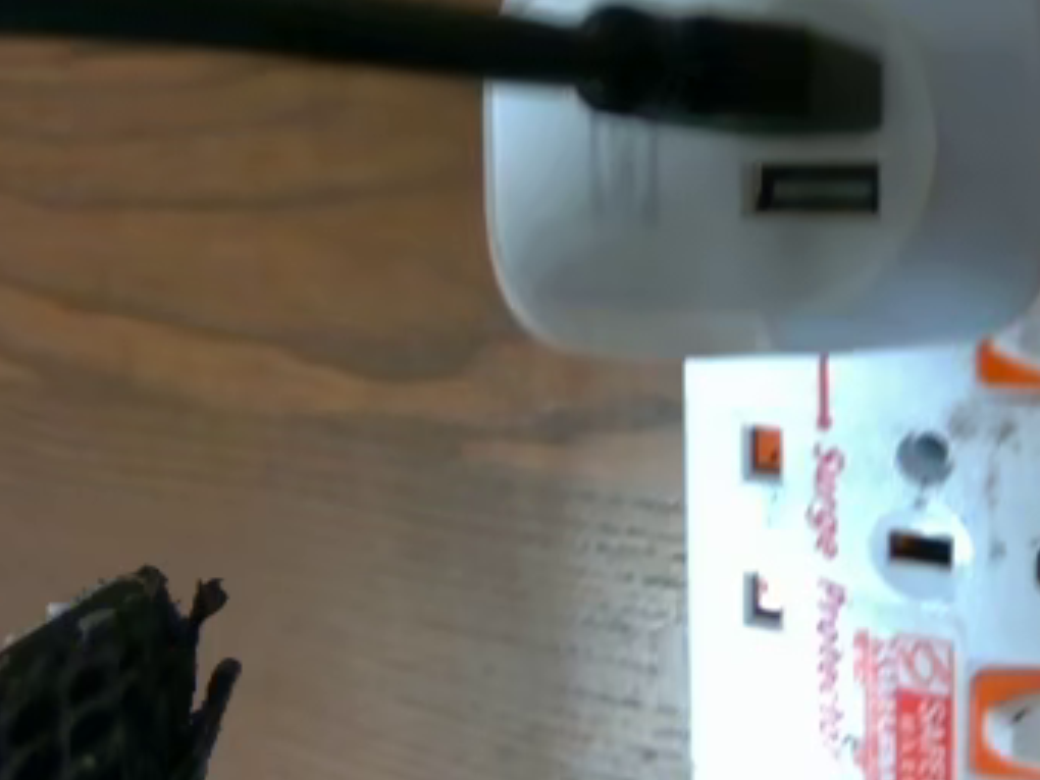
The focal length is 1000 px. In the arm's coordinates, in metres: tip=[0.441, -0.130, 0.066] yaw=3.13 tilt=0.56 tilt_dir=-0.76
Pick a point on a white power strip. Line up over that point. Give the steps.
White power strip: at (925, 484)
Going straight down, the gripper lands at: (799, 496)
Gap right in the image ≈ 0.018 m
Gap up in the image ≈ 0.004 m
Image right, in the arm's axes = (cos(yaw), sin(yaw)) = (cos(3.13), sin(3.13)) = (-1.000, 0.012)
Image up, in the arm's axes = (-sin(yaw), cos(yaw)) = (-0.012, -1.000)
Move = gap right × image right + gap up × image up = 0.018 × (-1.000, 0.012) + 0.004 × (-0.012, -1.000) = (-0.018, -0.004) m
New position = tip + move = (0.441, -0.130) + (-0.018, -0.004) = (0.423, -0.134) m
Distance to move = √((-0.018)² + (-0.004)²) = 0.018 m
Lined up before the move (within 0.02 m)? 0.018 < 0.02, so yes
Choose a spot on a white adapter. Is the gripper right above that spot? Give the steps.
White adapter: at (695, 243)
Going straight down, the gripper lands at: (799, 496)
Gap right in the image ≈ -0.001 m
Gap up in the image ≈ 0.037 m
Image right, in the arm's axes = (cos(yaw), sin(yaw)) = (cos(3.13), sin(3.13)) = (-1.000, 0.012)
Image up, in the arm's axes = (-sin(yaw), cos(yaw)) = (-0.012, -1.000)
Move = gap right × image right + gap up × image up = -0.001 × (-1.000, 0.012) + 0.037 × (-0.012, -1.000) = (0.001, -0.037) m
New position = tip + move = (0.441, -0.130) + (0.001, -0.037) = (0.442, -0.167) m
Distance to move = √(0.001² + (-0.037)²) = 0.037 m
Lined up (within 0.02 m)? 0.037 ≥ 0.02, so no
